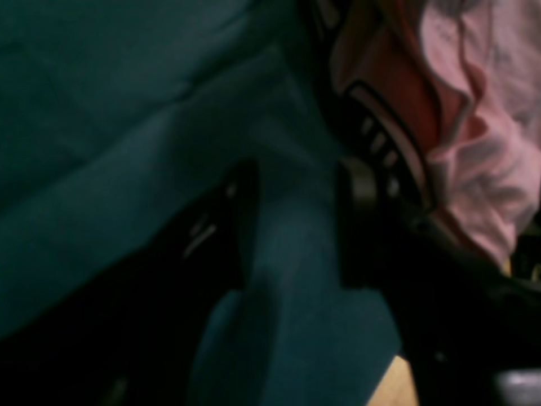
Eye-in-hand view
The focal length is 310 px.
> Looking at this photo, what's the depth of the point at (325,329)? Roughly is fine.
147 millimetres.
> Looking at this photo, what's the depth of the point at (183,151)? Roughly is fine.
124 millimetres.
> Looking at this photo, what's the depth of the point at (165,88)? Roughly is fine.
121 millimetres.
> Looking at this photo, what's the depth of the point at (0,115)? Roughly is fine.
104 millimetres.
